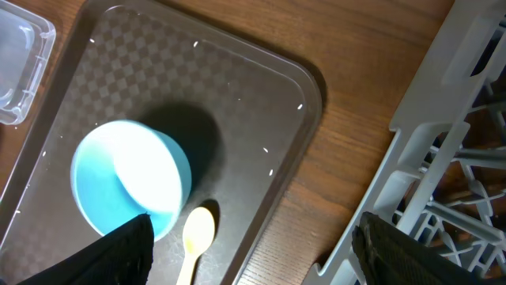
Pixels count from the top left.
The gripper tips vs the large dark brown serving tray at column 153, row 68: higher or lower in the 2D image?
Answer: lower
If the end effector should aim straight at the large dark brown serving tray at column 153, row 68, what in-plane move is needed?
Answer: left by 11.3 centimetres / up by 2.5 centimetres
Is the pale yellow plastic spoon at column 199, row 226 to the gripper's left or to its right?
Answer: left
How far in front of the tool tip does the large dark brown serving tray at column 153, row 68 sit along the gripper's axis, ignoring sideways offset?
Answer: 22.9 centimetres
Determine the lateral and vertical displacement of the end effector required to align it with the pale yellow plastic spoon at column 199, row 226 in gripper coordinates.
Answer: left by 5.5 centimetres / down by 12.5 centimetres
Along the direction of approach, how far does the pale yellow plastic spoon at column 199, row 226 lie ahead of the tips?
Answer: 13.9 centimetres
